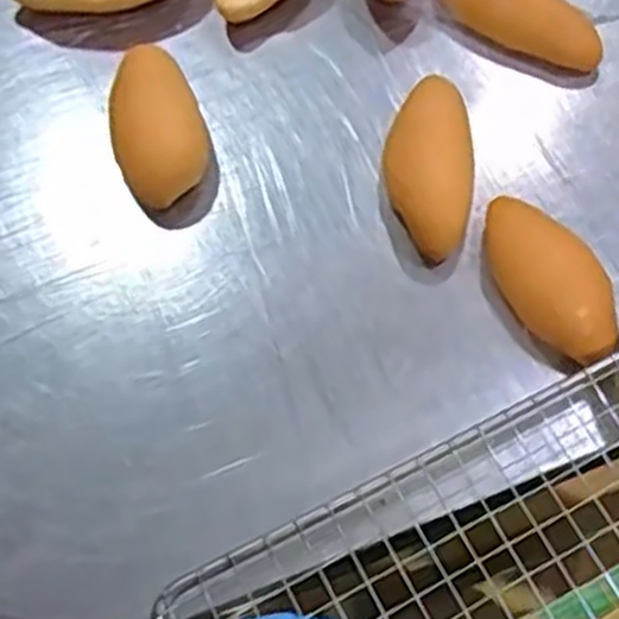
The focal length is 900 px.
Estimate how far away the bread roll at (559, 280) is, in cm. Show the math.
Edges: (493, 199), (608, 356)
True size ≈ 13.3 cm
Size in pixels = √((608 - 493)² + (356 - 199)²) = 195 px
Distance = focal length · true size / size in pixels = 900 · 13.3 / 195 = 61.4 cm
